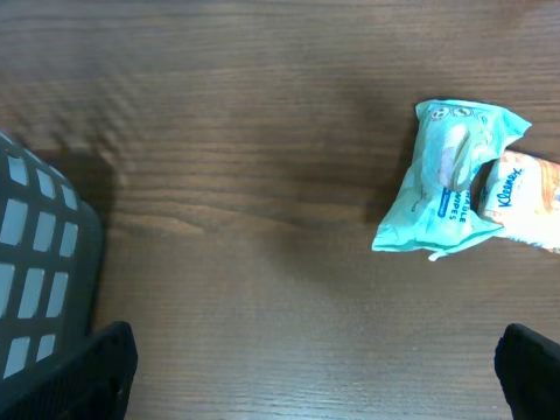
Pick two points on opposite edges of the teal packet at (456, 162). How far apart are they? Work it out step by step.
True size ≈ 10.8 cm
Endpoints: (432, 259), (472, 103)
Size in the image = √((472 - 432)² + (259 - 103)²) = 161 px
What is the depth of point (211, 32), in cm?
32.6
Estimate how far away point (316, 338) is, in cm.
25.5
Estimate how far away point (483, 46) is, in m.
0.298
